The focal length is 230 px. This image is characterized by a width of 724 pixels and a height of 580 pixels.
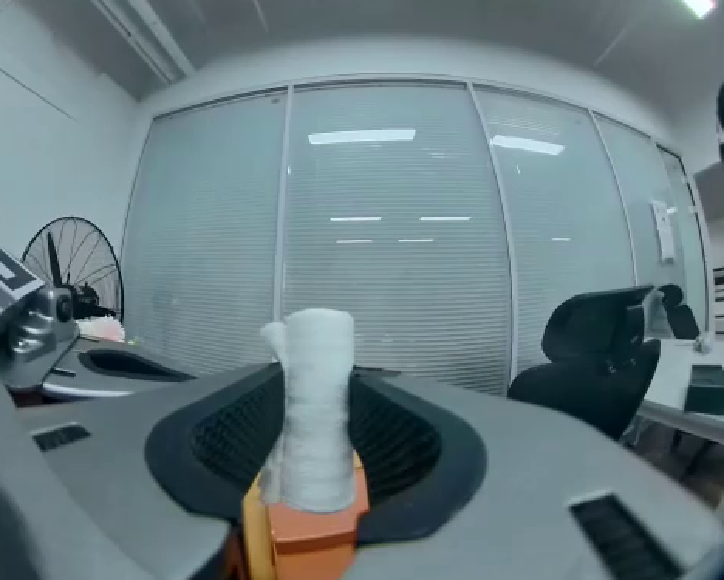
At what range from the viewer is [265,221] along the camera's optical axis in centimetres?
109.7

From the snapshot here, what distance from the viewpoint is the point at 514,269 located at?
115.1cm

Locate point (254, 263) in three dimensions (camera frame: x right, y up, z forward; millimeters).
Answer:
(-540, 125, 1089)

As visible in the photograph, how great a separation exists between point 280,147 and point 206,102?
0.82 meters

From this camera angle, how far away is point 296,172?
1103mm

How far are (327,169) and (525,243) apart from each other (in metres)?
1.14

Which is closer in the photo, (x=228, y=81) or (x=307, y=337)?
(x=307, y=337)

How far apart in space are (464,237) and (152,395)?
127.1 centimetres

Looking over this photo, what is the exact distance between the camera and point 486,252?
1.15 meters

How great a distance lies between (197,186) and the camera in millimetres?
1098

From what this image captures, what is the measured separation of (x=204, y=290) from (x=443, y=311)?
1.23 m

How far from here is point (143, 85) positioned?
1.05 metres

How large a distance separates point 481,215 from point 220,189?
4.798 feet

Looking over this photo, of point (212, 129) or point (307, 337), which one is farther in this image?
point (212, 129)

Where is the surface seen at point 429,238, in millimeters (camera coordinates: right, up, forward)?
(334, 243, 1132)

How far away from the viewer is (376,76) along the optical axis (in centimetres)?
114.4

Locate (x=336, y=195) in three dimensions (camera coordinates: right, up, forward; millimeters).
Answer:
(-120, 476, 1112)

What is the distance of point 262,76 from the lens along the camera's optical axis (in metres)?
1.14

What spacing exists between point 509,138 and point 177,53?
2543 mm

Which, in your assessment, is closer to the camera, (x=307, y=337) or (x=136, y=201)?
(x=307, y=337)

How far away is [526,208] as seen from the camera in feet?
3.85
